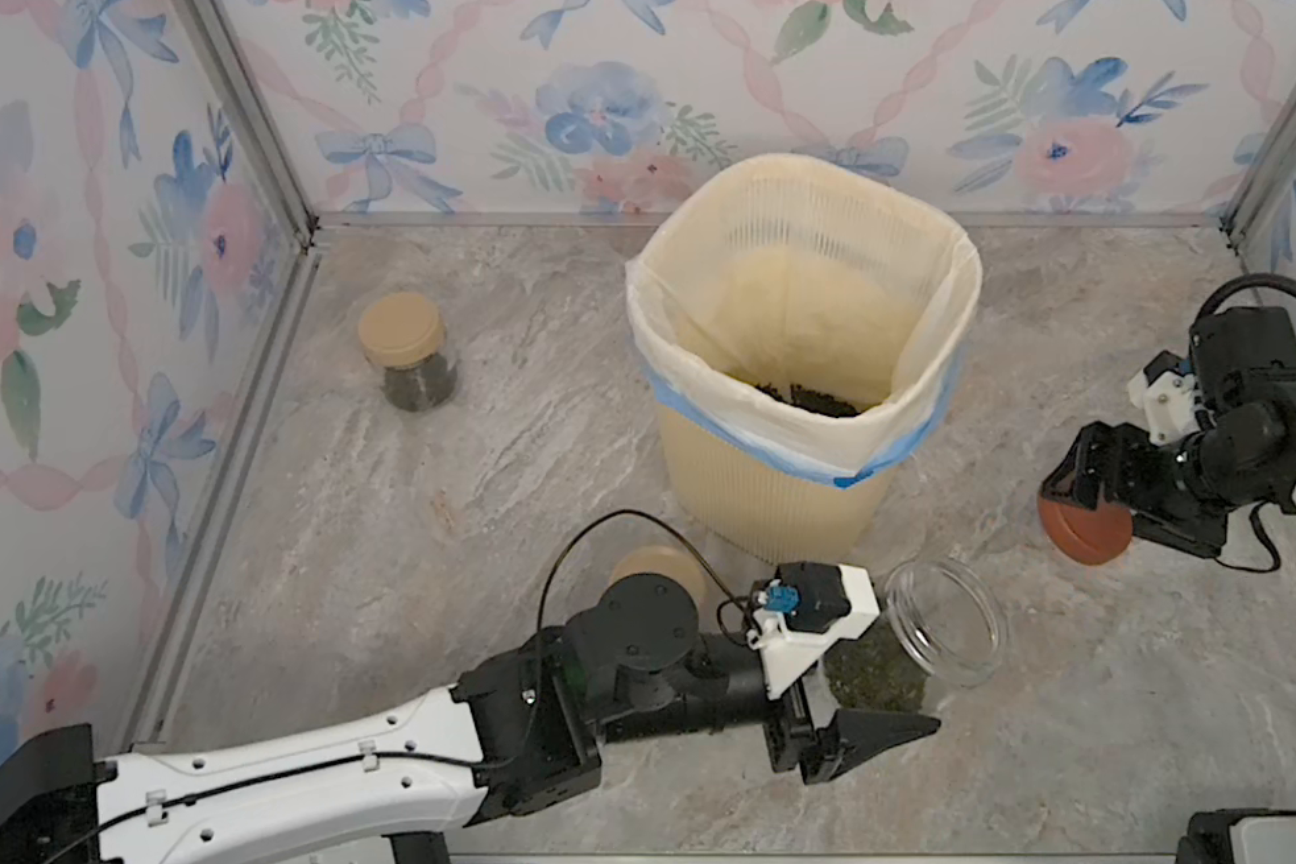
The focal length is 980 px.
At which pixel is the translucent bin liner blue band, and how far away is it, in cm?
(806, 329), 99.7 cm
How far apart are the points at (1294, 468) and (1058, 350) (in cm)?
54.8
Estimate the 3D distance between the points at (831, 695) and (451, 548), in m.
0.465
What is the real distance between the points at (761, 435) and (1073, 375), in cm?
50.4
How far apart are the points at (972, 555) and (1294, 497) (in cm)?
40.2
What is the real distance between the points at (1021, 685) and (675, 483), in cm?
36.7
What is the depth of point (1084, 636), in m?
0.904
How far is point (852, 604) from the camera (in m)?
0.548
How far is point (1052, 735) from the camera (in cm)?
84.9
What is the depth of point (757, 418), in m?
0.719
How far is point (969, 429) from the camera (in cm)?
104.3
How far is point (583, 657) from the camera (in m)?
0.522
